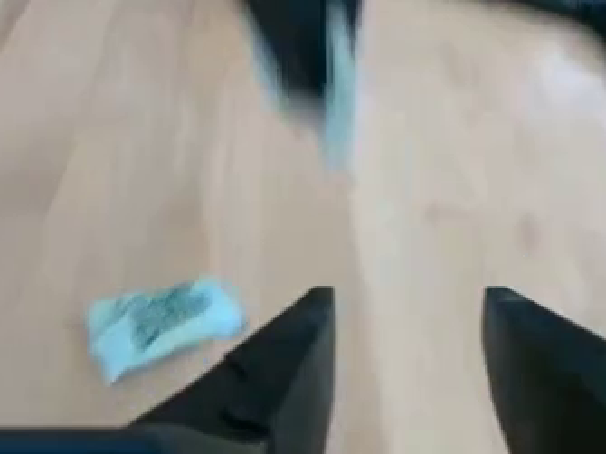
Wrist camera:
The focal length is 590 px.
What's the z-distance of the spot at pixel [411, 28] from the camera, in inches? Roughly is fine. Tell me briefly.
Seen from the camera, the spot at pixel [411, 28] lies at a depth of 19 inches.

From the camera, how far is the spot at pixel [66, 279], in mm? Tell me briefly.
The estimated depth of the spot at pixel [66, 279] from the camera is 238 millimetres.

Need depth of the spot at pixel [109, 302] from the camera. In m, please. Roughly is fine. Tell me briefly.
From where the picture was taken, the spot at pixel [109, 302] is about 0.23 metres away.

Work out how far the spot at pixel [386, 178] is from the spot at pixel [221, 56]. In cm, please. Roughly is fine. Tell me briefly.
distance from the spot at pixel [386, 178] to the spot at pixel [221, 56] is roughly 13 centimetres

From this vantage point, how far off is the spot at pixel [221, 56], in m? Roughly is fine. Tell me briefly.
The spot at pixel [221, 56] is at a depth of 0.37 metres.

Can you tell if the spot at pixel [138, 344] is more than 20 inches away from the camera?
No

